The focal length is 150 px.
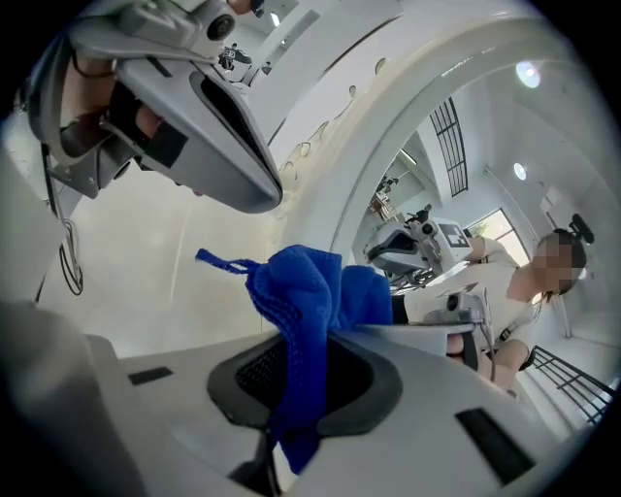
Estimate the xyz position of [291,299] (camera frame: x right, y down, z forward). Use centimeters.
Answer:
(-1.2, 3.0, 8.9)

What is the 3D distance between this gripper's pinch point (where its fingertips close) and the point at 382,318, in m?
0.080

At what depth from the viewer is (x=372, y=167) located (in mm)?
131

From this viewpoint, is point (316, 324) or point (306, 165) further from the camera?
point (306, 165)

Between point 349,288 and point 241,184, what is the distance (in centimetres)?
11.8

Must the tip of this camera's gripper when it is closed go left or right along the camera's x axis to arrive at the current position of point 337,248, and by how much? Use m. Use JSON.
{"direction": "right", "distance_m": 0.036}

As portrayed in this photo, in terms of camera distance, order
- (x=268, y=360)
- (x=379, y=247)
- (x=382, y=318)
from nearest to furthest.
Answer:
(x=268, y=360), (x=382, y=318), (x=379, y=247)

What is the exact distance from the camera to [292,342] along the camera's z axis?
7.9 cm

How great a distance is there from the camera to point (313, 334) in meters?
0.079

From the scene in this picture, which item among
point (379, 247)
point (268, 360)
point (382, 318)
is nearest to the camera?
point (268, 360)

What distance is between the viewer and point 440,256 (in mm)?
183

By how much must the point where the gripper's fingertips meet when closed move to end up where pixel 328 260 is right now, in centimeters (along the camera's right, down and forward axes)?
(2.1, -4.6, 0.4)

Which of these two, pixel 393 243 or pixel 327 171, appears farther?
pixel 393 243

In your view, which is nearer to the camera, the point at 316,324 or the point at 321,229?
the point at 316,324

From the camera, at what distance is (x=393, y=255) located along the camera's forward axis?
0.565ft

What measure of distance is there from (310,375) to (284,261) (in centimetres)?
7.0

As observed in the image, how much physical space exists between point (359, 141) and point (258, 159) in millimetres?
106

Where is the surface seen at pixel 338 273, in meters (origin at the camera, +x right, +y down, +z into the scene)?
(0.022, 0.017, 0.112)

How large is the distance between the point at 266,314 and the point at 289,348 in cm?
2.7

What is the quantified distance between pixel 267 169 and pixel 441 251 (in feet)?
0.838

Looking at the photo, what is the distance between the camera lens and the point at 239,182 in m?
0.064

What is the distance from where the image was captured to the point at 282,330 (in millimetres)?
84

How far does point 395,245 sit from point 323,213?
0.136 meters

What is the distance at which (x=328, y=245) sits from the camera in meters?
0.147

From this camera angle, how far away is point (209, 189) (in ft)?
0.200

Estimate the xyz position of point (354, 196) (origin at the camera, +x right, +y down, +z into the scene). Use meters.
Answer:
(0.044, -0.055, 0.138)

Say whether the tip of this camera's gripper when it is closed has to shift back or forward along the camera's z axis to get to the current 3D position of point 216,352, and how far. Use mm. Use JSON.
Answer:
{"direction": "back", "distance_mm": 51}
